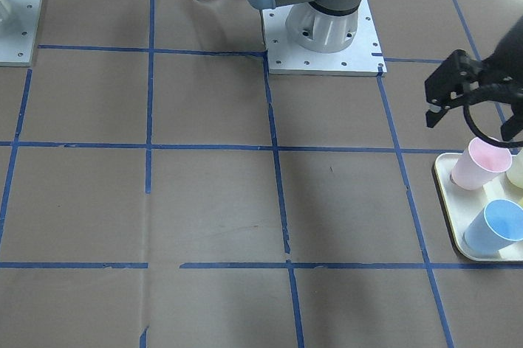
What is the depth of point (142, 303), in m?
0.822
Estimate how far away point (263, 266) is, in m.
0.861
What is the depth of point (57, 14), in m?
1.139
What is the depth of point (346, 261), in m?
0.873
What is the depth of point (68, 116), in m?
0.997
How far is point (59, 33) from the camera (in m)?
1.103
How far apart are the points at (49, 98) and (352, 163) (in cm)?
60.4
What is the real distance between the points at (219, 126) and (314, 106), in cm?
20.1
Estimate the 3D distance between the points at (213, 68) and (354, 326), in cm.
58.1
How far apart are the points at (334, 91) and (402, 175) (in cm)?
22.2
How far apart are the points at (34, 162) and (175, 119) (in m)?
0.278
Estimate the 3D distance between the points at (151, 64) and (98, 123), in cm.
18.4
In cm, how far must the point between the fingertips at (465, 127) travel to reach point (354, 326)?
36.7
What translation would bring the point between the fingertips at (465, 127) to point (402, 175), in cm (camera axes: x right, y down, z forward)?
7.6, 4.6, 36.1
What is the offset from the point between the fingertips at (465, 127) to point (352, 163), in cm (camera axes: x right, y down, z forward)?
-1.3, 2.4, 37.4
